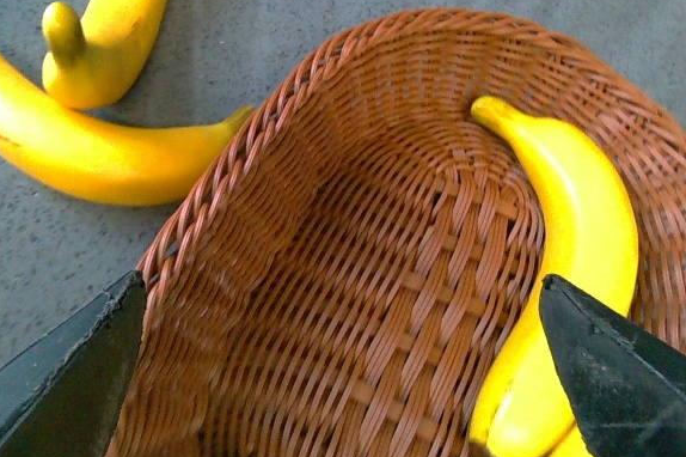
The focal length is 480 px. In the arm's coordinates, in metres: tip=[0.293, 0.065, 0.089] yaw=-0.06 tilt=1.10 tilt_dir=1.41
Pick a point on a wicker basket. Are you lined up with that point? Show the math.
Wicker basket: pixel (342, 273)
Spot straight below the gripper: (262, 384)
Error right in the image: about 0.036 m
Error up in the image: about 0.052 m
Image right, in the arm's axes = (cos(yaw), sin(yaw)) = (cos(-0.06), sin(-0.06)) = (0.998, -0.060)
Image up, in the arm's axes = (-sin(yaw), cos(yaw)) = (0.060, 0.998)
Move = error right * image right + error up * image up = 0.036 * (0.998, -0.060) + 0.052 * (0.060, 0.998) = (0.039, 0.050) m
Goal = tip + move = (0.293, 0.065) + (0.039, 0.050) = (0.332, 0.115) m
Distance to move = sqrt(0.039^2 + 0.050^2) = 0.063 m
Lined up (within 0.02 m)? 0.063 >= 0.02, so no
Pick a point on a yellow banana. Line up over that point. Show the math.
Yellow banana: pixel (522, 413)
Spot straight below the gripper: (262, 384)
Error right in the image: about 0.102 m
Error up in the image: about -0.011 m
Image right, in the arm's axes = (cos(yaw), sin(yaw)) = (cos(-0.06), sin(-0.06)) = (0.998, -0.060)
Image up, in the arm's axes = (-sin(yaw), cos(yaw)) = (0.060, 0.998)
Move = error right * image right + error up * image up = 0.102 * (0.998, -0.060) + (-0.011) * (0.060, 0.998) = (0.101, -0.017) m
Goal = tip + move = (0.293, 0.065) + (0.101, -0.017) = (0.394, 0.048) m
Distance to move = sqrt(0.101^2 + (-0.017)^2) = 0.102 m
Already lined up (within 0.02 m)? 0.102 >= 0.02, so no
